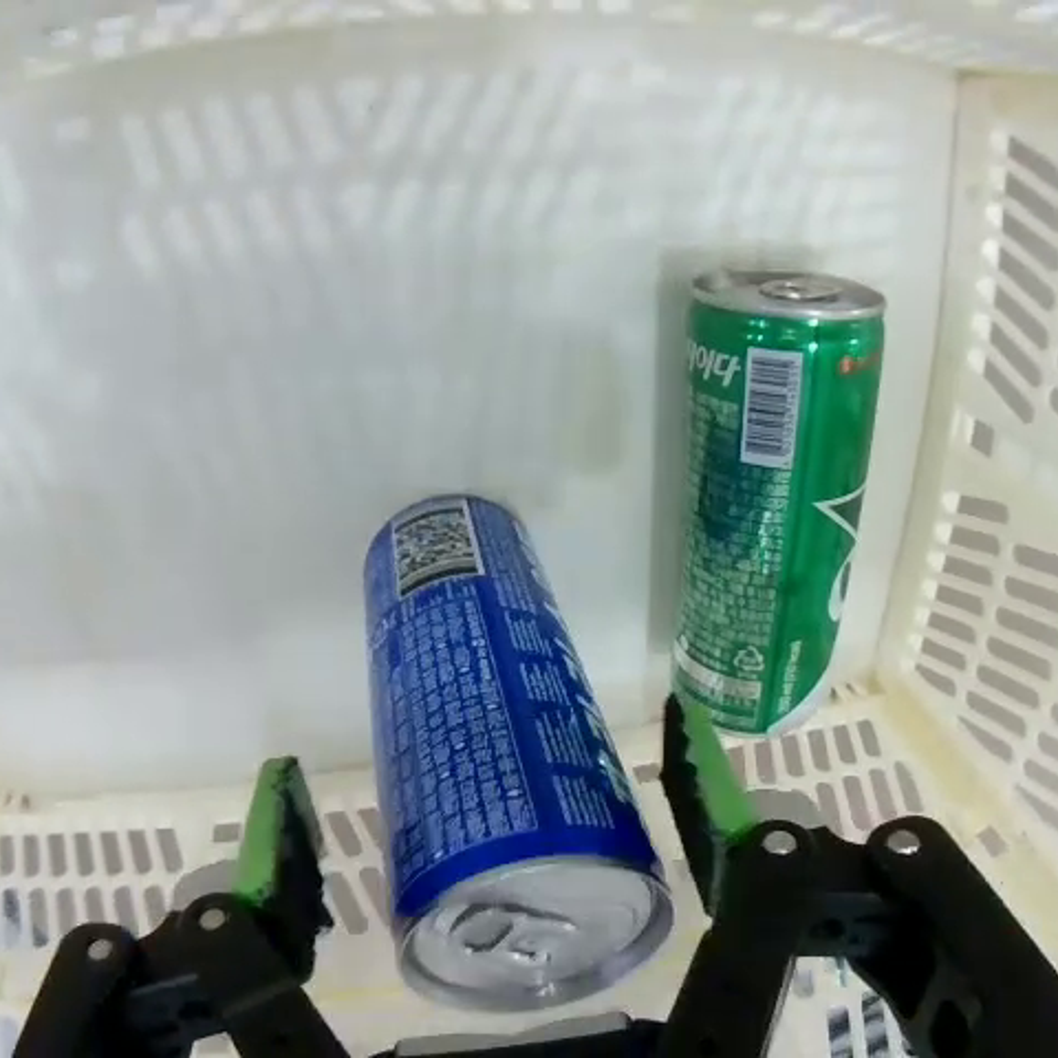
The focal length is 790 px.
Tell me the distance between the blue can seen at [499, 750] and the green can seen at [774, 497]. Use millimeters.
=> It's about 97 millimeters.
